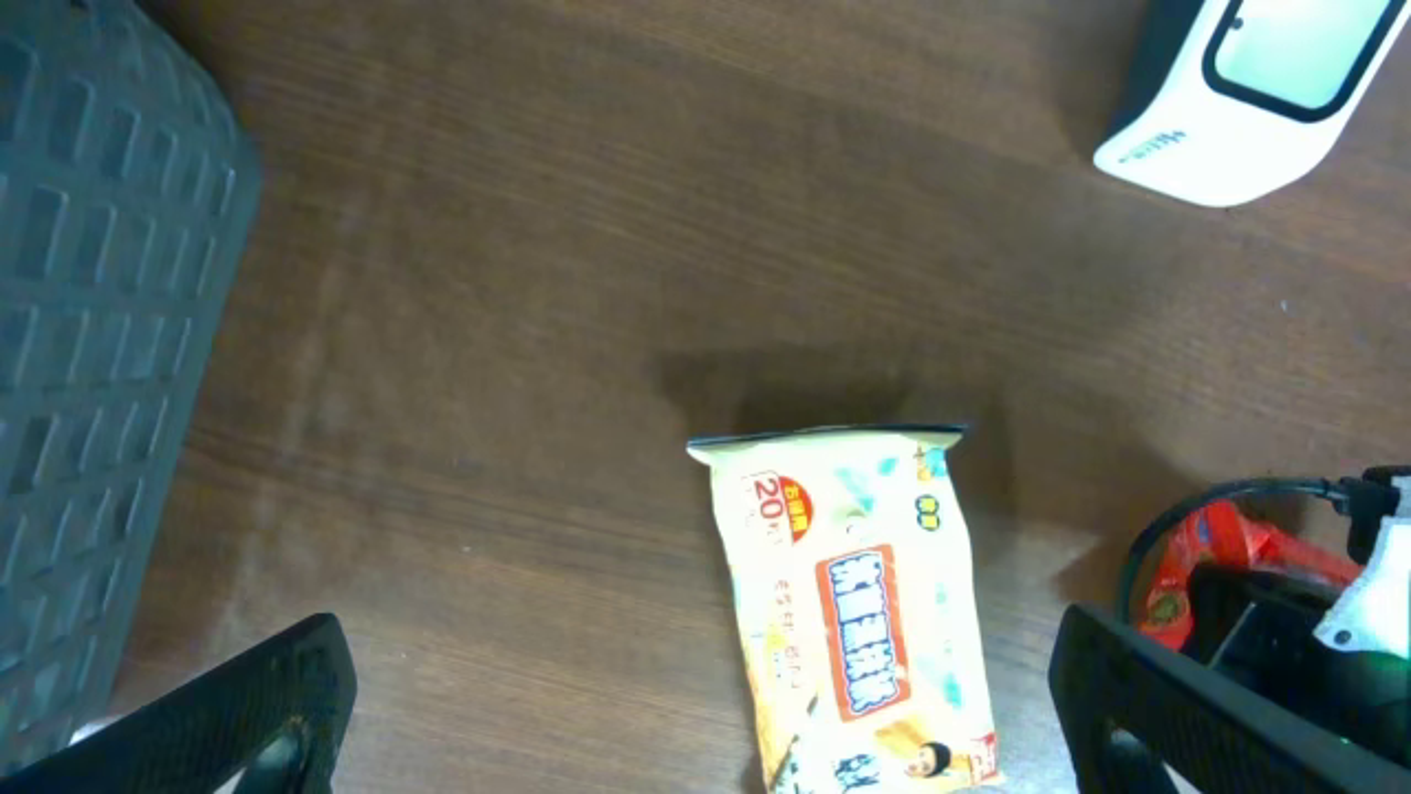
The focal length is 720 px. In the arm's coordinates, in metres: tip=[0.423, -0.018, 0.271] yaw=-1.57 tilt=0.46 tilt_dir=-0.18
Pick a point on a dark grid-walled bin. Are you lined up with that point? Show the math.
Dark grid-walled bin: pixel (128, 166)
Where the gripper would land: (657, 458)
Gap right in the image ≈ -0.181 m
Gap up in the image ≈ 0.108 m
Image right, in the arm's axes = (cos(yaw), sin(yaw)) = (cos(-1.57), sin(-1.57)) = (0.001, -1.000)
Image up, in the arm's axes = (-sin(yaw), cos(yaw)) = (1.000, 0.001)
Move = gap right × image right + gap up × image up = -0.181 × (0.001, -1.000) + 0.108 × (1.000, 0.001) = (0.108, 0.181) m
Target = tip + move = (0.423, -0.018) + (0.108, 0.181) = (0.531, 0.163) m
Distance to move = √(0.108² + 0.181²) = 0.211 m
Lined up (within 0.02 m)? 0.211 ≥ 0.02, so no
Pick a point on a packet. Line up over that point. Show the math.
Packet: pixel (841, 521)
Where the gripper would land: (657, 458)
Gap right in the image ≈ 0.087 m
Gap up in the image ≈ -0.026 m
Image right, in the arm's axes = (cos(yaw), sin(yaw)) = (cos(-1.57), sin(-1.57)) = (0.001, -1.000)
Image up, in the arm's axes = (-sin(yaw), cos(yaw)) = (1.000, 0.001)
Move = gap right × image right + gap up × image up = 0.087 × (0.001, -1.000) + (-0.026) × (1.000, 0.001) = (-0.026, -0.087) m
Target = tip + move = (0.423, -0.018) + (-0.026, -0.087) = (0.397, -0.105) m
Distance to move = √((-0.026)² + (-0.087)²) = 0.091 m
Lined up before moving (within 0.02 m)? 0.091 ≥ 0.02, so no
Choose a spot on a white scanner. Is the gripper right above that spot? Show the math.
White scanner: pixel (1251, 67)
Where the gripper would land: (657, 458)
Gap right in the image ≈ 0.267 m
Gap up in the image ≈ 0.187 m
Image right, in the arm's axes = (cos(yaw), sin(yaw)) = (cos(-1.57), sin(-1.57)) = (0.001, -1.000)
Image up, in the arm's axes = (-sin(yaw), cos(yaw)) = (1.000, 0.001)
Move = gap right × image right + gap up × image up = 0.267 × (0.001, -1.000) + 0.187 × (1.000, 0.001) = (0.187, -0.267) m
Target = tip + move = (0.423, -0.018) + (0.187, -0.267) = (0.610, -0.285) m
Distance to move = √(0.187² + (-0.267)²) = 0.326 m
Lined up (within 0.02 m)? 0.326 ≥ 0.02, so no
